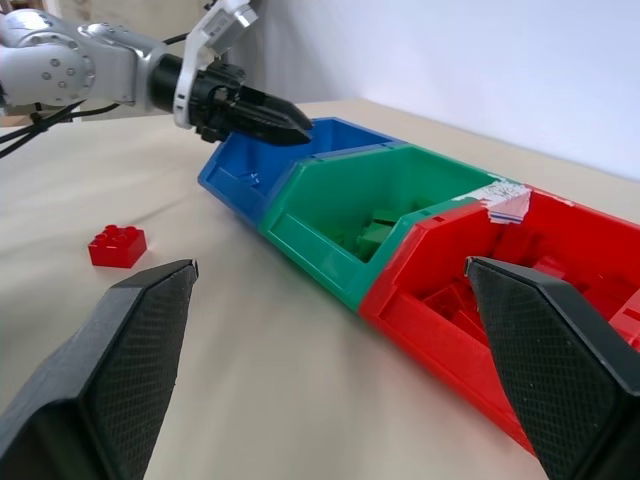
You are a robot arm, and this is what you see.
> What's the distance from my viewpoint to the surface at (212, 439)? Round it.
19 centimetres.
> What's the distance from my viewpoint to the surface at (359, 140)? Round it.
42 centimetres.
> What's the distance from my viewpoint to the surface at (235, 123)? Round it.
33 centimetres.
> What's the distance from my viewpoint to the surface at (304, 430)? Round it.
19 centimetres.
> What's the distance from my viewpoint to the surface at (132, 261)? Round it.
31 centimetres.
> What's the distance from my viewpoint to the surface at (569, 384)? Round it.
6 centimetres.
